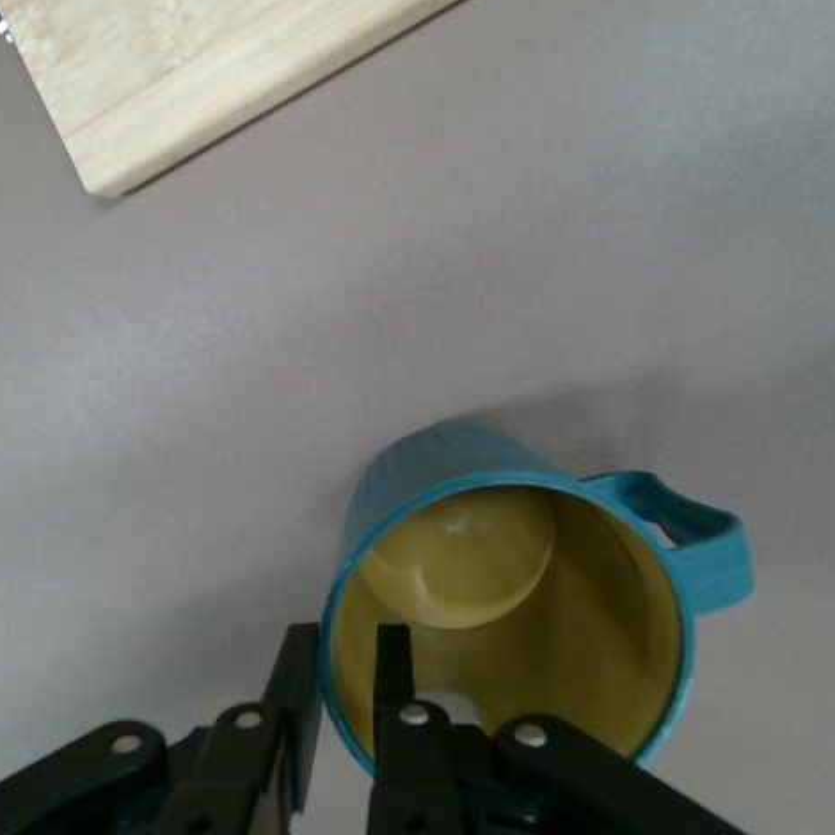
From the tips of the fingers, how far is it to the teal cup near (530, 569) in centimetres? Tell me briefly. 8.4cm from the fingertips.
